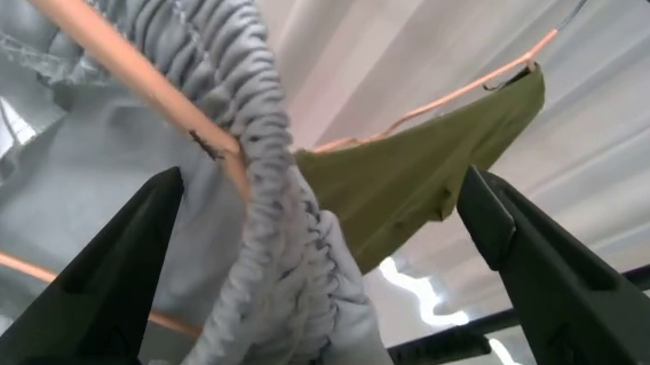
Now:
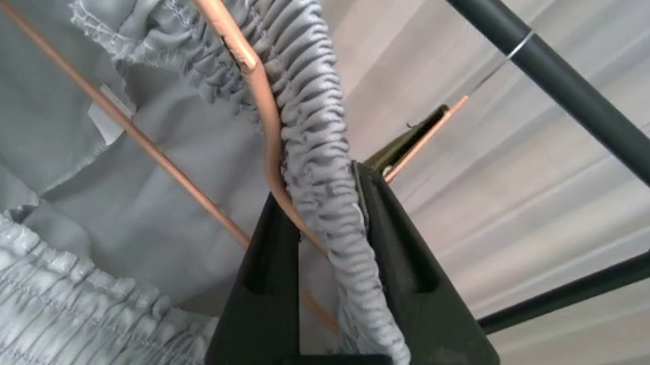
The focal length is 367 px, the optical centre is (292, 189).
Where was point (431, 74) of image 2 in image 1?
[480, 22]
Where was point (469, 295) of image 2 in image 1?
hidden
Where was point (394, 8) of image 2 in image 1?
out of view
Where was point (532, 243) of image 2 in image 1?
[590, 206]
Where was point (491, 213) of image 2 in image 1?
[543, 175]
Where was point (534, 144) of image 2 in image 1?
[600, 97]
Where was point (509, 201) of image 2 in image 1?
[565, 162]
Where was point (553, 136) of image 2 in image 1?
[623, 86]
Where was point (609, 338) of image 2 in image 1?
out of view
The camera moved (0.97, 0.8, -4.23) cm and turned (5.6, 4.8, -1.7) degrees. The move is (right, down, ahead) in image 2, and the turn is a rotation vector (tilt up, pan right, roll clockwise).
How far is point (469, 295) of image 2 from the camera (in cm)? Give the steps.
Same point in image 1: hidden, so can't triangulate
Depth ~ 122.3 cm
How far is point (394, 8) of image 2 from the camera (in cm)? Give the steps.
Same point in image 1: out of view, so can't triangulate
Depth ~ 89.4 cm
